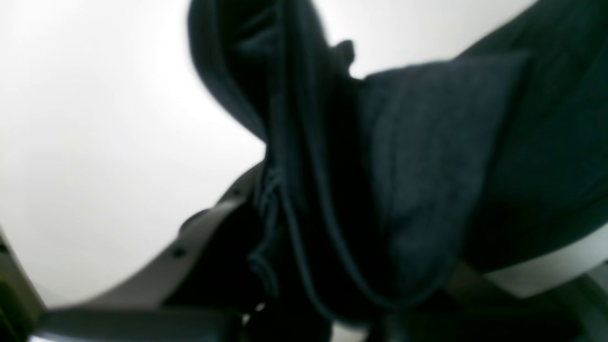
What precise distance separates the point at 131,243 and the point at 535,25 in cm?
35.1

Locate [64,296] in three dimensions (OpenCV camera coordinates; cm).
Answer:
(-30.2, 15.2, 31.2)

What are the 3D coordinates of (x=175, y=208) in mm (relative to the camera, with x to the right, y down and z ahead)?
(-120, 31, 231)

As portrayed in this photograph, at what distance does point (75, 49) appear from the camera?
21.5 cm

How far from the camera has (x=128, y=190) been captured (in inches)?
9.45

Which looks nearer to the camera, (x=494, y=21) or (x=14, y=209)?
(x=494, y=21)

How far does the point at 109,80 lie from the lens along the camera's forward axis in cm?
21.4

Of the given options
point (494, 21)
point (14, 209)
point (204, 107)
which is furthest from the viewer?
point (14, 209)

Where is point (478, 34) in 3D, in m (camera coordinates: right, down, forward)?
(0.093, -0.076, 0.140)

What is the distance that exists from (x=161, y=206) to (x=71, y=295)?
204 mm

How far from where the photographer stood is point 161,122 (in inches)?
8.35

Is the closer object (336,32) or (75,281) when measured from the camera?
(336,32)

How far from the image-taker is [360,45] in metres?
0.16

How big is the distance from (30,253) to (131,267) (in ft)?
0.54

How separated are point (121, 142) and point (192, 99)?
0.283 feet

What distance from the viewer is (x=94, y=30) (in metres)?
0.20

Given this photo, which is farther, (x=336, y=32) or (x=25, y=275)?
(x=25, y=275)

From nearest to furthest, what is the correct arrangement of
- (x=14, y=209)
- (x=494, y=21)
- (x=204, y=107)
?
(x=494, y=21)
(x=204, y=107)
(x=14, y=209)

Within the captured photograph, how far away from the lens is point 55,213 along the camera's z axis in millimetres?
276

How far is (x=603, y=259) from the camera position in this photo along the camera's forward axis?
152 millimetres

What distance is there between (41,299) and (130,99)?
32.5 centimetres

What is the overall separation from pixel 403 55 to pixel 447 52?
0.02 metres

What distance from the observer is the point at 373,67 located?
15.5 cm
